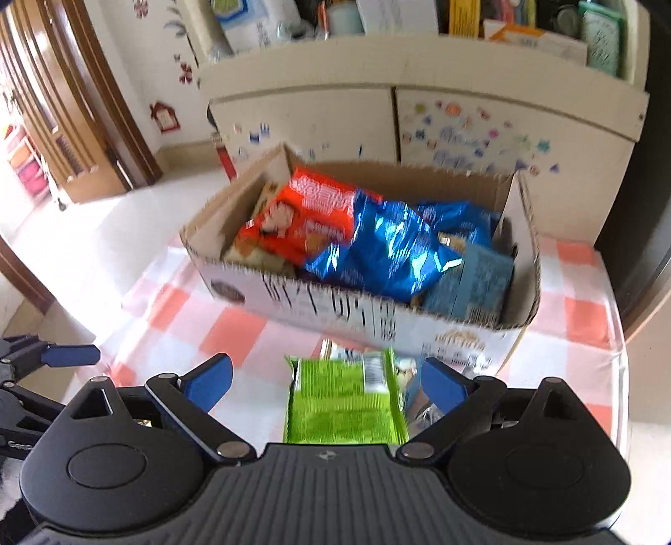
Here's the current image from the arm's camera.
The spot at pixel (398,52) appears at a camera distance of 23.0cm.
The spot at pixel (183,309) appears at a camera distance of 31.9cm.
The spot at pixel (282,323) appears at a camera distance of 28.6cm.
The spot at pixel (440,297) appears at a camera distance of 21.9cm.
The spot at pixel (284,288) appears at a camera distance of 23.4cm.
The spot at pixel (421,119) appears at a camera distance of 27.8cm.
